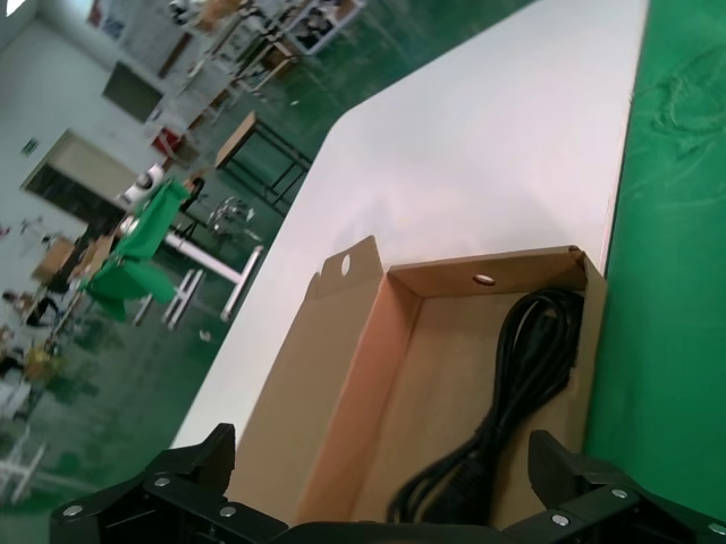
Input: For the spot at pixel 264,232 and the box wall at 372,391, how much farther from the camera is the first?
Output: 258.9 cm
Input: How much farther into the scene does the spot at pixel 82,410 lie than the spot at pixel 681,486?
Output: 336.7 cm
Input: Which is closer to the camera if you compare the spot at pixel 112,87 and the spot at pixel 407,154?
Output: The spot at pixel 407,154
Input: Looking at this photo, what's the depth of the spot at pixel 638,167?
Output: 34.7 cm
Input: So how far away from us is the spot at pixel 686,311 in this picture?
Output: 27.1 cm
Input: Estimate, in the real 3D scene, the distance from the spot at pixel 82,410 to the box wall at 372,391.
Output: 407.4 cm
Input: distance from the spot at pixel 264,232 to the spot at pixel 686,311?
Output: 284.7 cm
